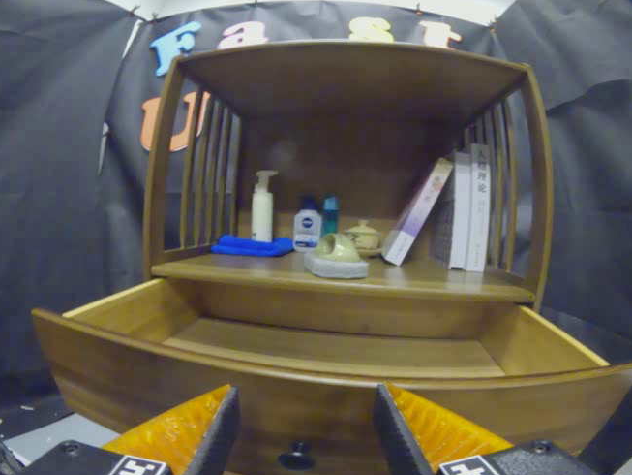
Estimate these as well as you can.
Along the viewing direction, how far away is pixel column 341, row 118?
Maybe 698 mm.
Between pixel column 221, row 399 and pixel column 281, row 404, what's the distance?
About 53 mm apart.
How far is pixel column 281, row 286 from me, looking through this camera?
382 mm, roughly.
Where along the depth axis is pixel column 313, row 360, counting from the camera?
Roughly 375 mm from the viewpoint.
